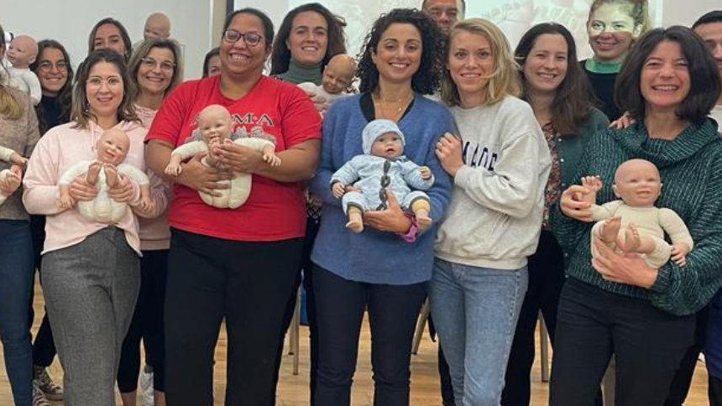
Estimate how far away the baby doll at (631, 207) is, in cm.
187.9
